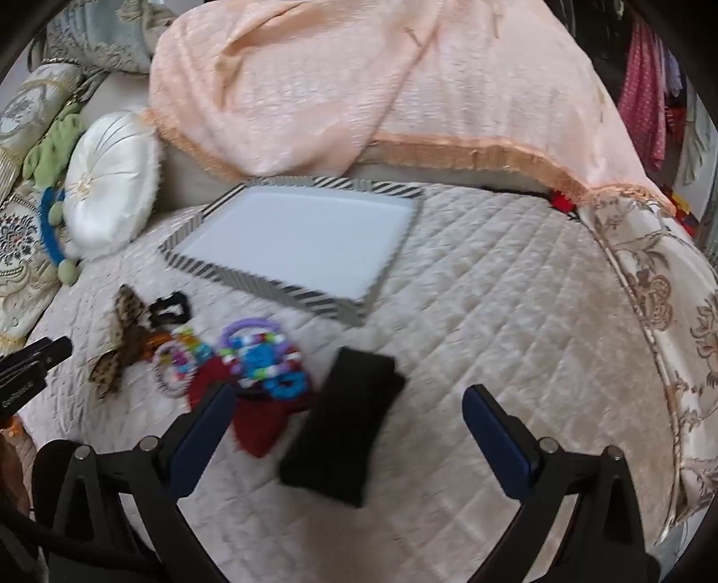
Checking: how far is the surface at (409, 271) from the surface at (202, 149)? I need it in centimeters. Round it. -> distance from the surface at (409, 271) to the surface at (202, 149) is roughly 42 cm
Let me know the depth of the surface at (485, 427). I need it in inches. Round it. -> The z-distance from the camera to the surface at (485, 427) is 3 in.
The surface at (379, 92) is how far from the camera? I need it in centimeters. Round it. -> The range from the camera to the surface at (379, 92) is 31 cm.
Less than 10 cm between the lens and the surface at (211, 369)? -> No
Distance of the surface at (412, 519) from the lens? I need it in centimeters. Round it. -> From where the picture was taken, the surface at (412, 519) is about 14 cm away.
